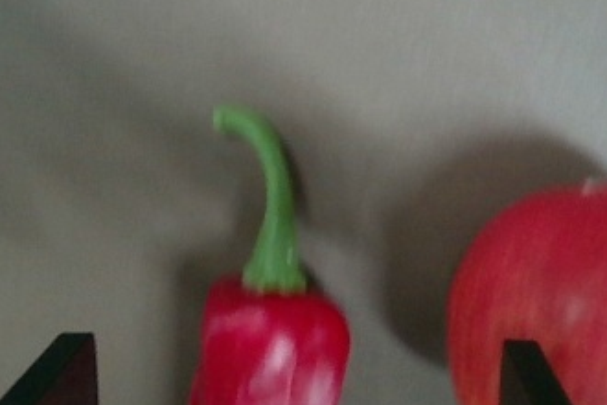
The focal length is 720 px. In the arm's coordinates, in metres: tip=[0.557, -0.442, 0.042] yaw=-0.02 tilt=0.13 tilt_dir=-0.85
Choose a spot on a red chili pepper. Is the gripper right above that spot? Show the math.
Red chili pepper: at (274, 339)
Going straight down, the gripper lands at: (297, 337)
Gap right in the image ≈ -0.005 m
Gap up in the image ≈ 0.000 m
Image right, in the arm's axes = (cos(yaw), sin(yaw)) = (cos(-0.02), sin(-0.02)) = (1.000, -0.020)
Image up, in the arm's axes = (-sin(yaw), cos(yaw)) = (0.020, 1.000)
Move = gap right · image right + gap up · image up = -0.005 · (1.000, -0.020) + 0.000 · (0.020, 1.000) = (-0.005, 0.000) m
New position = tip + move = (0.557, -0.442) + (-0.005, 0.000) = (0.552, -0.442) m
Length of the move = √((-0.005)² + 0.000²) = 0.005 m
Lined up (within 0.02 m)? 0.005 < 0.02, so yes
